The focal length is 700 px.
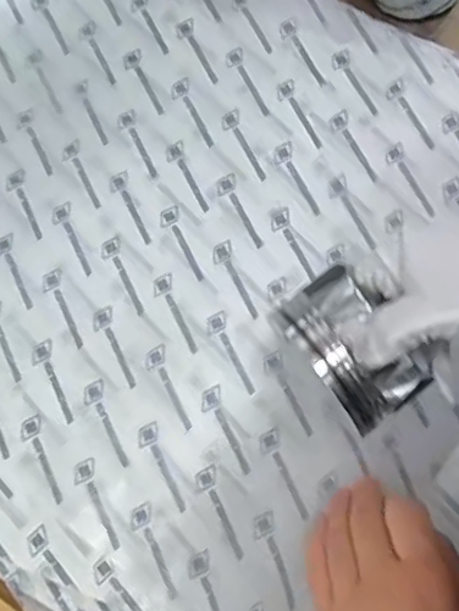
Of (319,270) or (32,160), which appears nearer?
(319,270)

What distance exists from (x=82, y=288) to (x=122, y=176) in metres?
0.086

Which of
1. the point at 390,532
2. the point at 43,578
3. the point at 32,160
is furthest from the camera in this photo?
the point at 32,160

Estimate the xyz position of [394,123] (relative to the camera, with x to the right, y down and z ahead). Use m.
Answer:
(0.117, -0.129, 0.483)

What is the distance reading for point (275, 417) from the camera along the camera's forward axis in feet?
1.488

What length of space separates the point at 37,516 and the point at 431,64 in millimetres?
406

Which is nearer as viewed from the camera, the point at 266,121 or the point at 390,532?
the point at 390,532

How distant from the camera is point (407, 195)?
47.2cm

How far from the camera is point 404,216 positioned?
0.468m

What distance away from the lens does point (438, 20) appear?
1.726ft

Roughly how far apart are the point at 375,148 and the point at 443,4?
126mm

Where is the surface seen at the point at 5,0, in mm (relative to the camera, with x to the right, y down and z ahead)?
(-173, -238, 543)

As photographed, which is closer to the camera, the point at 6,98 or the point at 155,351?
the point at 155,351

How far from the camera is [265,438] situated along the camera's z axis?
0.451 meters

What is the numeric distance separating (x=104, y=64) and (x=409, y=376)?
1.106ft

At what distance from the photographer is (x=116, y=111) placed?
51.9cm

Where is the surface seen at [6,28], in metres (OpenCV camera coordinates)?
(-0.172, -0.216, 0.545)

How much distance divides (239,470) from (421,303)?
18.8 cm

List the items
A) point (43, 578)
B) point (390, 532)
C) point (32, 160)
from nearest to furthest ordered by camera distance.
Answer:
point (390, 532), point (43, 578), point (32, 160)

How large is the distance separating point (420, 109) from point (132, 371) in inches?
10.61

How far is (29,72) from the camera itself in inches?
21.20

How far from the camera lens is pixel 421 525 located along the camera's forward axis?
1.115ft

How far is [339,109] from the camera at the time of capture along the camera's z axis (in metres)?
0.493
